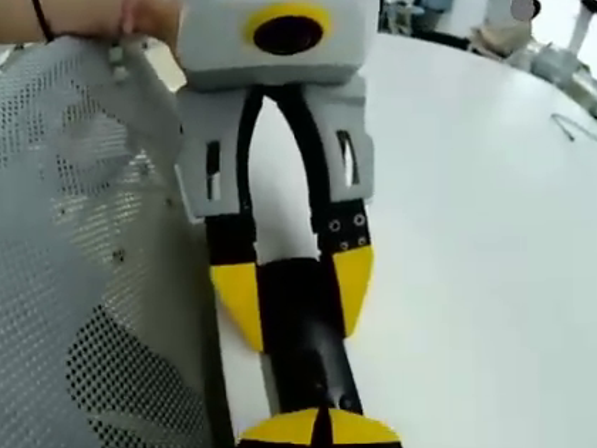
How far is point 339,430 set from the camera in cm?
7.7

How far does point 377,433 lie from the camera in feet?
0.240

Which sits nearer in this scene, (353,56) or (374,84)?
(353,56)

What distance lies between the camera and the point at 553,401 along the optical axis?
119 mm

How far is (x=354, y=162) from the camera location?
13.3 centimetres

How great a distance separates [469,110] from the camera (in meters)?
0.377

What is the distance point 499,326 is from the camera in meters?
0.160

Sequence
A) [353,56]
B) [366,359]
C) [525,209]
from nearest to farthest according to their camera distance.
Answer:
[353,56] → [366,359] → [525,209]

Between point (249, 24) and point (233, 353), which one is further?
point (233, 353)

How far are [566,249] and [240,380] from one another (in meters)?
0.308

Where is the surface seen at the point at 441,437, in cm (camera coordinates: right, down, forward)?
(7.6, 11.2, 11.7)

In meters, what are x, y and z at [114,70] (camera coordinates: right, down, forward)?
(-0.125, -0.108, 0.158)

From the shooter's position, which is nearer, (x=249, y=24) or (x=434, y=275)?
(x=249, y=24)

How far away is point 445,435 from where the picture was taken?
11.7cm

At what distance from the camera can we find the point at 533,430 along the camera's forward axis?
110 millimetres

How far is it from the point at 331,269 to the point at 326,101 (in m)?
0.077

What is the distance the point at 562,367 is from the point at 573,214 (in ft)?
0.695

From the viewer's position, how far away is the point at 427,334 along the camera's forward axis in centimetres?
15.8

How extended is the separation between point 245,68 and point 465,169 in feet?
0.829

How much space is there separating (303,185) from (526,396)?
0.737 ft

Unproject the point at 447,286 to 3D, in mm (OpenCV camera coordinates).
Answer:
(99, 40, 180)

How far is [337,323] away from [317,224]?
1.97 inches

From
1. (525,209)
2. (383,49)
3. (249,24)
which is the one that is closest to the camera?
(249,24)
